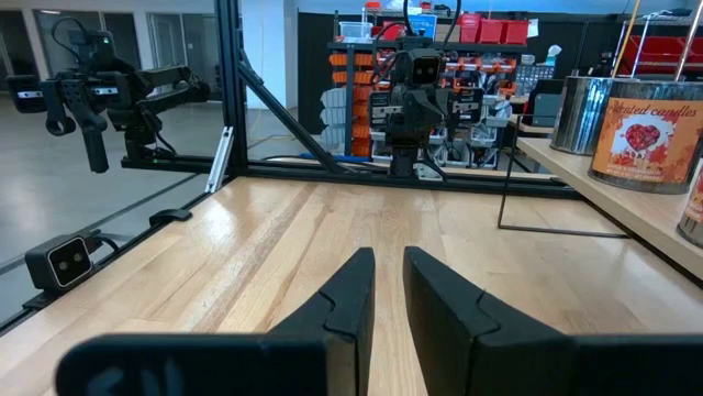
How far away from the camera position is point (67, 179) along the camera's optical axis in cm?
306.0

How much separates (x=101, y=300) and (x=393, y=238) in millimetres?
368

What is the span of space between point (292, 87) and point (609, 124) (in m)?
4.965

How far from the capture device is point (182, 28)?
4.638 meters

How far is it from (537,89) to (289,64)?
3492 millimetres

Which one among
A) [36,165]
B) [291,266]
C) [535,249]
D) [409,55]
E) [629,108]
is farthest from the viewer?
[36,165]

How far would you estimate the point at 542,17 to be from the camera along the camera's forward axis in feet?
13.918

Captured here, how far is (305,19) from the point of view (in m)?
4.369

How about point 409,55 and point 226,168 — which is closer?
point 409,55

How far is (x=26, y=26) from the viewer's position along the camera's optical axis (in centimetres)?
438.2

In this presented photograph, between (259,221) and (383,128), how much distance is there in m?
0.252

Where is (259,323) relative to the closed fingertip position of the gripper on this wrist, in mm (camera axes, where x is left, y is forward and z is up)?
(103, 243, -102)

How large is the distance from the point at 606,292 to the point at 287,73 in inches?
195.83

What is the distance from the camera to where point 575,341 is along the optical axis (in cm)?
3.6

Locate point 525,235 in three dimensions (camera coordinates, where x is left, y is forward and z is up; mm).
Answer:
(-270, 558, -53)

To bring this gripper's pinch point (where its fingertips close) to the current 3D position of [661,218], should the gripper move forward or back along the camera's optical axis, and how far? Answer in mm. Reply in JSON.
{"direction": "forward", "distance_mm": 143}

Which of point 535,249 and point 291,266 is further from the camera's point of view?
point 535,249

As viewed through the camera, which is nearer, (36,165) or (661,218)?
(661,218)

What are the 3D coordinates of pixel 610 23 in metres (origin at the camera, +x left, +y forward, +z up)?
(-3.008, 4.143, 2.092)

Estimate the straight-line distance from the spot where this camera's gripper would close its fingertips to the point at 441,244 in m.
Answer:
0.430

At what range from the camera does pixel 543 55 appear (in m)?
4.351

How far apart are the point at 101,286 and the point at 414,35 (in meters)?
0.594

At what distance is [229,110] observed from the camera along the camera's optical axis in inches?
28.91

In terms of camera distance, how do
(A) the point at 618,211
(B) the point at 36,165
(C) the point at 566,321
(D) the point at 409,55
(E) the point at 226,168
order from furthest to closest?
(B) the point at 36,165 > (E) the point at 226,168 > (D) the point at 409,55 > (C) the point at 566,321 > (A) the point at 618,211

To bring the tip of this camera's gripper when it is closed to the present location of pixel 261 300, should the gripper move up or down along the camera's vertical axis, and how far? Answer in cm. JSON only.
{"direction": "down", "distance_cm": 8.8}

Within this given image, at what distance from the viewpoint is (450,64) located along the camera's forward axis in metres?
2.298

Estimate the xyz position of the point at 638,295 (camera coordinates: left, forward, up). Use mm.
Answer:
(-334, 414, -109)
